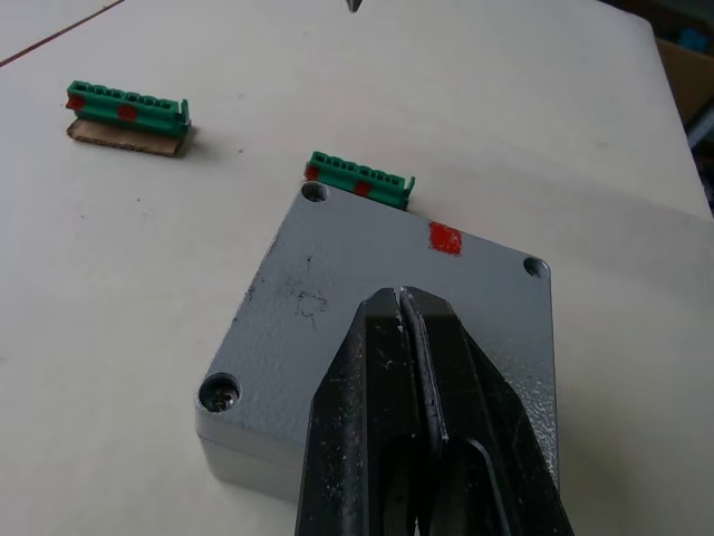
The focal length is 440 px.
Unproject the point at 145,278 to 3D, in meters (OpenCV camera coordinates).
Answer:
(-0.076, 0.004, 0.156)

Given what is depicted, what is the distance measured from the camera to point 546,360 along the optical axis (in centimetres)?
10.5

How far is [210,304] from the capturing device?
157 mm

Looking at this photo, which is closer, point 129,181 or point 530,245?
point 129,181

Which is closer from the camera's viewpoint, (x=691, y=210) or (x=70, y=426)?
(x=70, y=426)

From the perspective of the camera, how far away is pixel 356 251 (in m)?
0.117

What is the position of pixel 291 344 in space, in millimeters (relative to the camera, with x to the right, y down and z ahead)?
(-15, 17, 96)

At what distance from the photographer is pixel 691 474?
157mm

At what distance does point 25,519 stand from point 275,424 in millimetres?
79

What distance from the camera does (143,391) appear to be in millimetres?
133

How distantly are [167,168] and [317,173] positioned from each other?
0.066 meters

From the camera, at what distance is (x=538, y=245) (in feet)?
0.707

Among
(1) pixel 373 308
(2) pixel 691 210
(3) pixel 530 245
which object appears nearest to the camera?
(1) pixel 373 308

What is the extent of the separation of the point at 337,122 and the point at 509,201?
0.333ft

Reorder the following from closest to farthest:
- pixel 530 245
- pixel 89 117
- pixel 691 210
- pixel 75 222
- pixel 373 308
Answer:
1. pixel 373 308
2. pixel 75 222
3. pixel 89 117
4. pixel 530 245
5. pixel 691 210

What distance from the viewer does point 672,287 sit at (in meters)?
0.219

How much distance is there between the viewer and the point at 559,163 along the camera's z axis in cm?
26.6

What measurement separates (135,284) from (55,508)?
2.78 inches

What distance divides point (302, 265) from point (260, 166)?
11.1cm

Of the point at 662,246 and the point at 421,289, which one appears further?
the point at 662,246

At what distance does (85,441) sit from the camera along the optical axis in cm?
12.1

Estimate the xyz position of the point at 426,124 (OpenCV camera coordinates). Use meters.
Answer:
(0.040, -0.084, 0.258)
